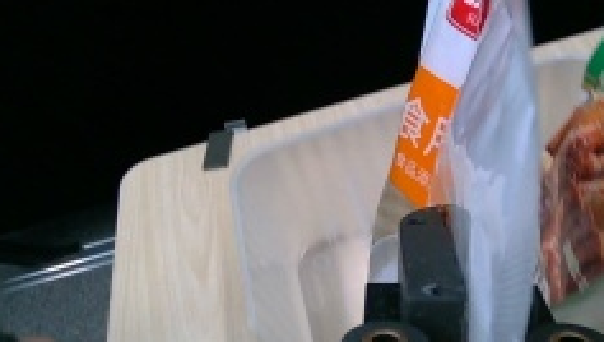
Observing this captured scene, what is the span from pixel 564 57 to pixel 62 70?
88.1 centimetres

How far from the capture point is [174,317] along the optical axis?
0.385 metres

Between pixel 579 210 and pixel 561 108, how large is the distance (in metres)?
0.097

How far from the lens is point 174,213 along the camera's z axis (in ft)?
1.486

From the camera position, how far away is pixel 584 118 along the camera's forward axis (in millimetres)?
301

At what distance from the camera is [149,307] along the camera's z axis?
15.63 inches

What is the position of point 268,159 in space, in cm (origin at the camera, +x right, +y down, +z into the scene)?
(-1.8, -0.6, 33.9)

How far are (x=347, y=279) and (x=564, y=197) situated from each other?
14.8 cm

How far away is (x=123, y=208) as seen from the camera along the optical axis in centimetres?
47.2

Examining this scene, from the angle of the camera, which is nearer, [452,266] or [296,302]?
[452,266]

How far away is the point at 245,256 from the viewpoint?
0.946 feet

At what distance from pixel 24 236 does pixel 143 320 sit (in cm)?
105.5

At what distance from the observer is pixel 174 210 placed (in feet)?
1.496

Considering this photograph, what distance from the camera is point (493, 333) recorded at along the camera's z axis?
7.0 cm

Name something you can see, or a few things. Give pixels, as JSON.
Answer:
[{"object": "clear plastic container", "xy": [296, 195]}]

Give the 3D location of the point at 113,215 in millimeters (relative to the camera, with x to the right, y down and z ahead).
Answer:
(-420, 104, 1335)

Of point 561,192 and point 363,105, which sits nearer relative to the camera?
point 561,192

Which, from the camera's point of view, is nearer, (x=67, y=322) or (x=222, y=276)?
(x=222, y=276)
